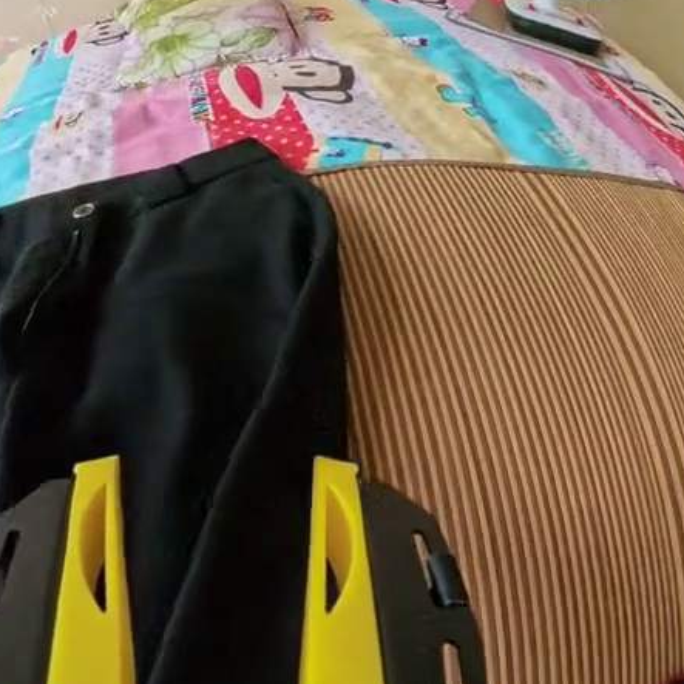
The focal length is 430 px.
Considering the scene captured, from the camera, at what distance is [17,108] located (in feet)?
1.833

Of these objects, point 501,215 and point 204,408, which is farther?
point 501,215

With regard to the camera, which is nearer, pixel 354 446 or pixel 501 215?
pixel 354 446

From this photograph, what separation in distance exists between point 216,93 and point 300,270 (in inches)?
14.58

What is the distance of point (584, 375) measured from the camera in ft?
0.997

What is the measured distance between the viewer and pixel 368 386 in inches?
10.98

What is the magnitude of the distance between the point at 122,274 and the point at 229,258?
82mm

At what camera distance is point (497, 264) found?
355 millimetres

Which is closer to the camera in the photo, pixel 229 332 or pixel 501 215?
pixel 229 332

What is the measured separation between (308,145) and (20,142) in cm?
40.3

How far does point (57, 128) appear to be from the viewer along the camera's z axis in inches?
19.54

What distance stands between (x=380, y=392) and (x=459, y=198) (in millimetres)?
221

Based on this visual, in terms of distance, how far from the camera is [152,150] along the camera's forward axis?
444mm

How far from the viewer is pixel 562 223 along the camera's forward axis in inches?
15.88

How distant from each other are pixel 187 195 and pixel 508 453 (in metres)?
0.321

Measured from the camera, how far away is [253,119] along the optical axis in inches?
18.94

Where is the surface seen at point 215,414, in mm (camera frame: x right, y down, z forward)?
(-73, 41, 243)

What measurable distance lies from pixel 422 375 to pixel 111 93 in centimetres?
60.0

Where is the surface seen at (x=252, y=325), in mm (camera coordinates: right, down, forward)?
(-58, -12, 286)

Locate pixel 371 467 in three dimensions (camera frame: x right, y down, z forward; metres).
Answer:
(0.018, 0.071, 0.247)

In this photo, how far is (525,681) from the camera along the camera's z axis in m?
0.186
